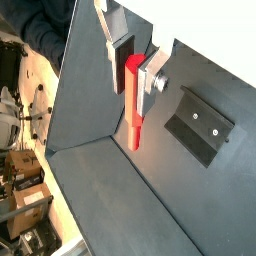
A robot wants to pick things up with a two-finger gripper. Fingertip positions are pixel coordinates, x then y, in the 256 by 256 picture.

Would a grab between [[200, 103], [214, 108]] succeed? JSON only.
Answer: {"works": false, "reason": "too_narrow"}

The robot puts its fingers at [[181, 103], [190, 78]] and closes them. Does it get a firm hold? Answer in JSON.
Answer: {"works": false, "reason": "off_balance"}

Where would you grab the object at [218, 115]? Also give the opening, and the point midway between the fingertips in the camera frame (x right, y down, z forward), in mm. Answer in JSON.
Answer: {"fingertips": [[203, 113], [211, 98]], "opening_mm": 30, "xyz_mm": [183, -37, 345]}

